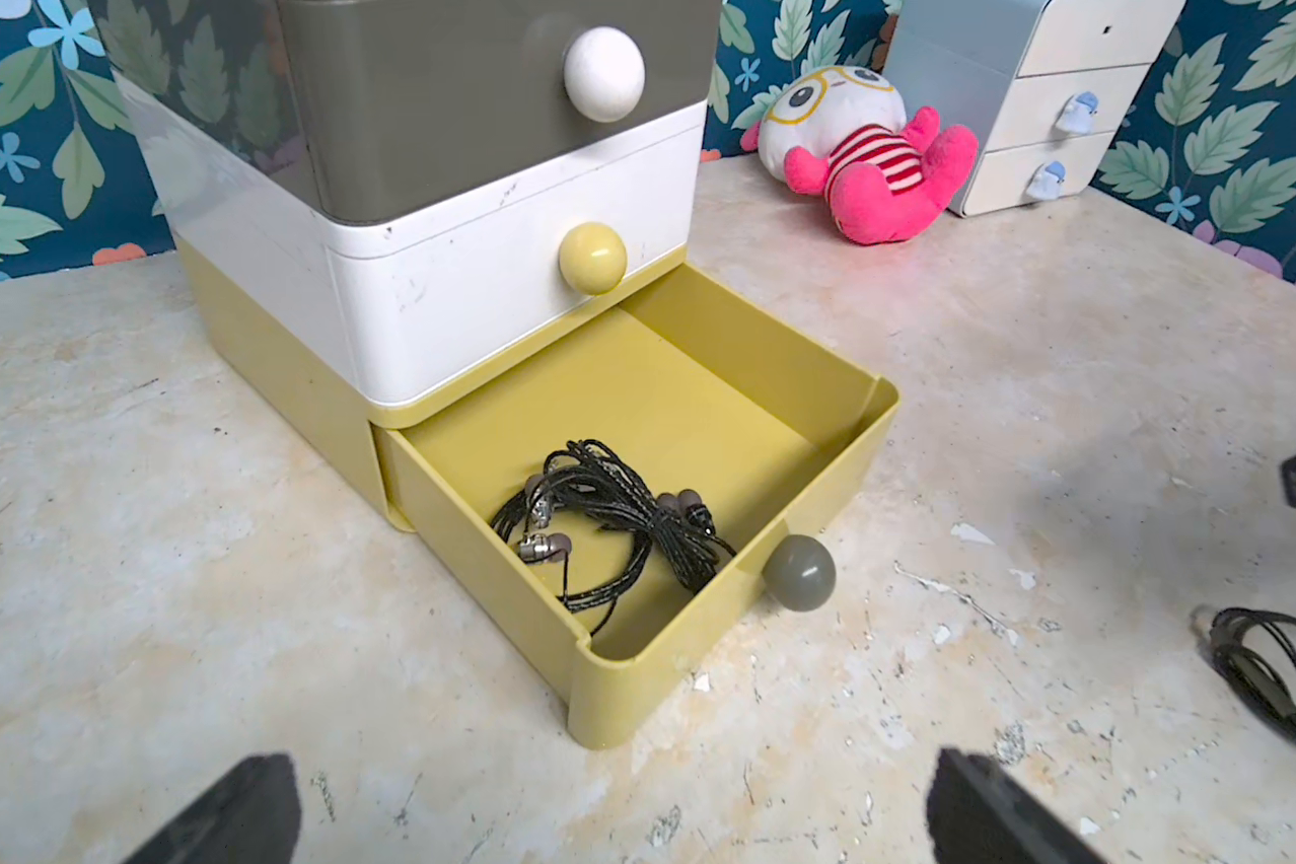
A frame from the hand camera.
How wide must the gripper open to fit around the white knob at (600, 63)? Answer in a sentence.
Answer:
Side to side, the width of the white knob at (600, 63) is about 3 centimeters.
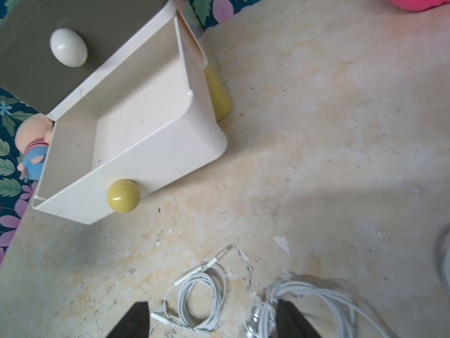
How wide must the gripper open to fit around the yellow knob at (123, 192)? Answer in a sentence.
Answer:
Side to side, the width of the yellow knob at (123, 192) is about 3 centimeters.
